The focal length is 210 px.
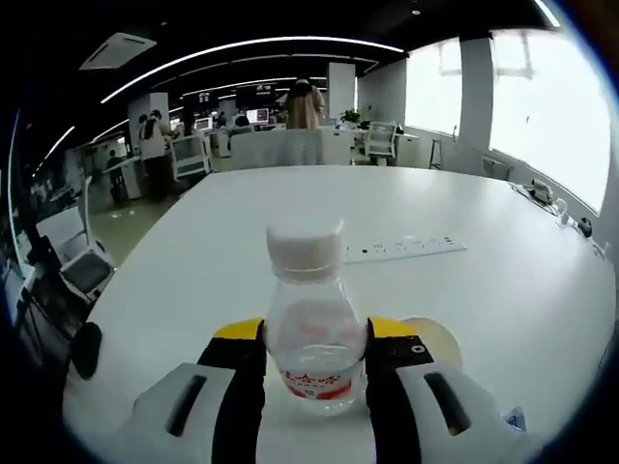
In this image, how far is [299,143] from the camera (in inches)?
34.95

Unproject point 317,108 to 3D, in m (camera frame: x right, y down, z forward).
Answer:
(0.027, -1.450, 2.152)

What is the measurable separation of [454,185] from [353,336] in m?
0.860

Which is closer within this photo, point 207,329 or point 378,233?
point 207,329

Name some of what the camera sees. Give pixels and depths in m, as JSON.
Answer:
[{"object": "pale round disc", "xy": [440, 338], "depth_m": 0.124}, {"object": "bottle", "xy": [314, 333], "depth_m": 0.082}, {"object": "power strip", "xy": [404, 247], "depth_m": 0.350}, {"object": "white worktop", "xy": [484, 290], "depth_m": 0.242}]

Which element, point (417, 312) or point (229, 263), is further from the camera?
point (229, 263)

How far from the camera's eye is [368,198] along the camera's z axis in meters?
0.537

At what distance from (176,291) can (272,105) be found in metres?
3.184

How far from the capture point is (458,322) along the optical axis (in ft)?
0.672

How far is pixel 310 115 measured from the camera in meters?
2.153

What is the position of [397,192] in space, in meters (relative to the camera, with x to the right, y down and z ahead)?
(0.251, -0.112, 0.582)

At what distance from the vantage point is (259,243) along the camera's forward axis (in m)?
0.369

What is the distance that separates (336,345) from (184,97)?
3.682m

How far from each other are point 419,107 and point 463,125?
52.68 inches

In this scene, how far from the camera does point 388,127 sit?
2759 millimetres

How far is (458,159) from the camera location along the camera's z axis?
1.087m

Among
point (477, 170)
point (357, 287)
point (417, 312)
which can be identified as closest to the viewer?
point (417, 312)

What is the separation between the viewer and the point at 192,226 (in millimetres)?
419
